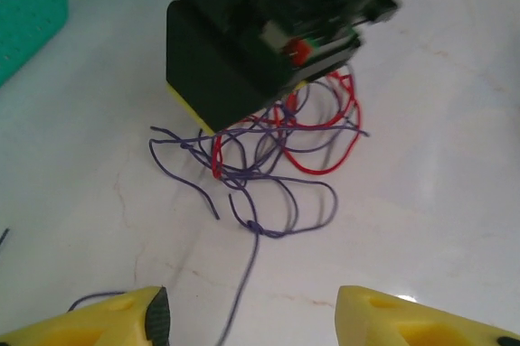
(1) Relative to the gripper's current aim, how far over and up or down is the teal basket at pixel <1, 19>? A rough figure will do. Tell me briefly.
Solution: Move the gripper 151 millimetres left and 63 millimetres up.
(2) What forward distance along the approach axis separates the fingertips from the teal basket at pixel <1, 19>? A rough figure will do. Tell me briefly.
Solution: Estimated 163 millimetres.
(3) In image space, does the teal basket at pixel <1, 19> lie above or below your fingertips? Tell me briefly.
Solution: In the photo, the teal basket at pixel <1, 19> is above the fingertips.
